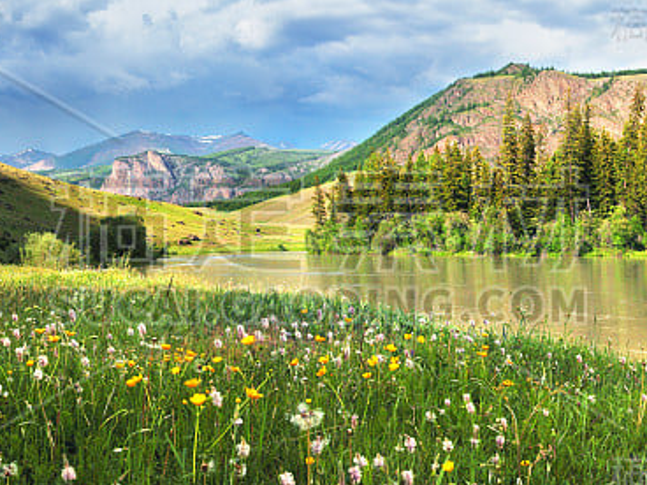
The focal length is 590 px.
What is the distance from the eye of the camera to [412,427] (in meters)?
3.70

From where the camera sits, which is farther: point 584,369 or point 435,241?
point 435,241

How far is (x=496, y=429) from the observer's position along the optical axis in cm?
332

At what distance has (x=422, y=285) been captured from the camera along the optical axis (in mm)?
30583

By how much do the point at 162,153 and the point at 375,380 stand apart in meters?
18.7

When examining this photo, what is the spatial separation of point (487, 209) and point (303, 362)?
2635 inches

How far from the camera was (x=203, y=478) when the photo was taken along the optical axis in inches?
106

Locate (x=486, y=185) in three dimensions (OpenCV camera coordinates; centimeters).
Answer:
(2001, -702, 7255)

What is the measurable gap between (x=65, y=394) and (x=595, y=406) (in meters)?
3.80

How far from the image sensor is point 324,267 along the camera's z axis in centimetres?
5106

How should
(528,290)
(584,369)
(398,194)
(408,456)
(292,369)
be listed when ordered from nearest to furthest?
(408,456) < (292,369) < (584,369) < (528,290) < (398,194)

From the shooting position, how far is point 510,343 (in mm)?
7860

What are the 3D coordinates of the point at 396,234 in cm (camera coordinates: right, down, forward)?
(902, -96, 7259)

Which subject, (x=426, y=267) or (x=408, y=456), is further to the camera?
(x=426, y=267)

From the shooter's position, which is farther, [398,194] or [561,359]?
[398,194]

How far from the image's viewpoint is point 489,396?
15.4 feet

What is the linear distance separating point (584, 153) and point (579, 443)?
246ft

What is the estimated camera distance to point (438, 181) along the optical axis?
254 ft

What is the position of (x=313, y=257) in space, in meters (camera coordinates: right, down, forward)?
(-1.27, 1.98, 76.91)

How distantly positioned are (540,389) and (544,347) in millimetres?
3345

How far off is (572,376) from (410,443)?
410 centimetres

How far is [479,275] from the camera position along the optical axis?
3908 cm

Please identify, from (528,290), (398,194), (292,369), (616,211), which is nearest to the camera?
(292,369)
